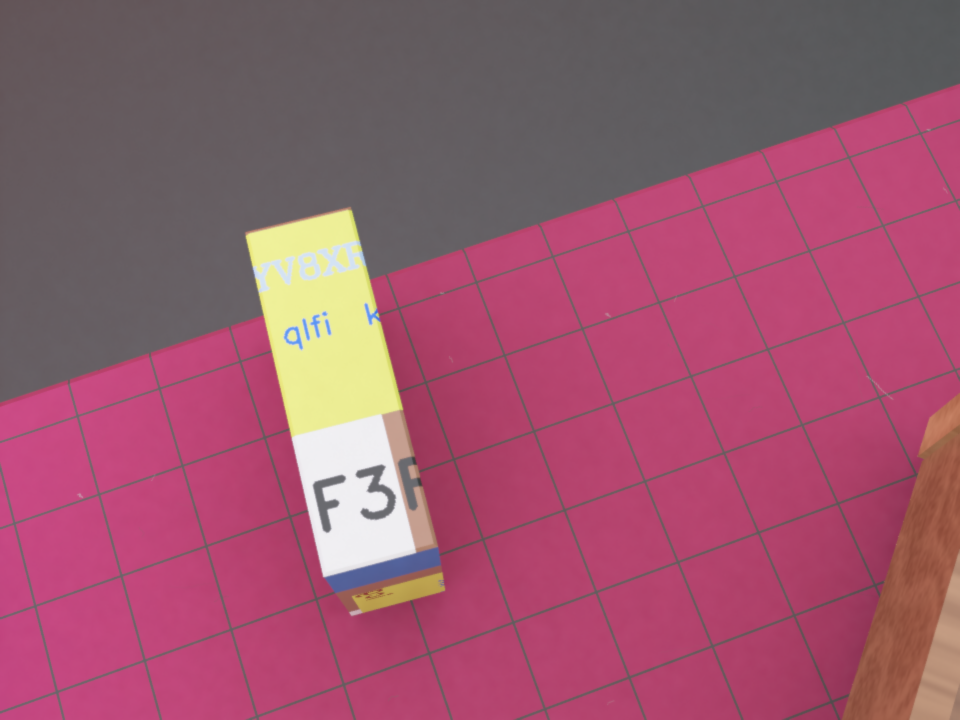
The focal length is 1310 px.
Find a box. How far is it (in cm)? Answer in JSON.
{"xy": [345, 413], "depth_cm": 30.5}
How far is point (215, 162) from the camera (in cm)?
144.2
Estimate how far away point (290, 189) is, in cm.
143.2
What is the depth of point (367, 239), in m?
1.41
